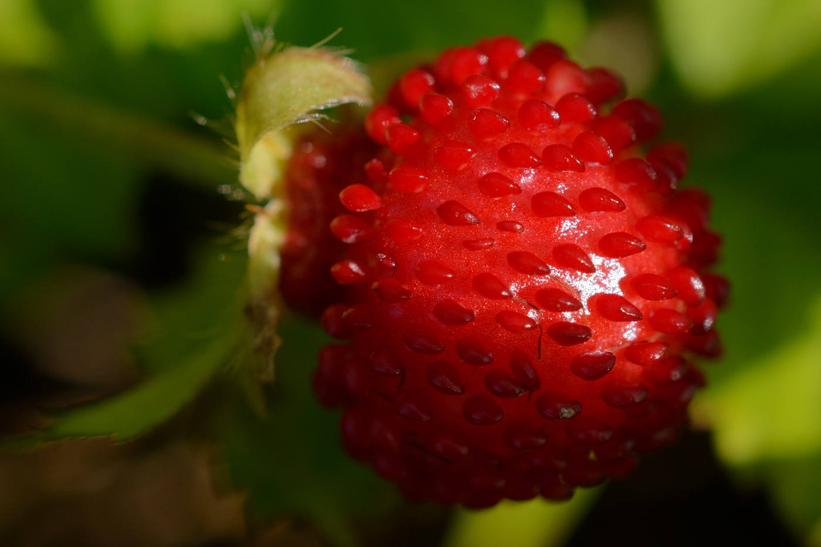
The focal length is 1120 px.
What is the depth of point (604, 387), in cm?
2.9
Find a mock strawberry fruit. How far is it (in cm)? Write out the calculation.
Pixel: (518, 280)
Edge pixels: (488, 503), (544, 43)
Span in the image = sqrt((544 - 488)^2 + (503 - 43)^2) = 463 px
Actual span ≈ 1.2 cm
Depth = focal length * actual span / span in the image = 1120 * 1.2 / 463 = 2.9 cm
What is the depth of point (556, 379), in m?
0.029
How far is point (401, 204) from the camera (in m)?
0.029
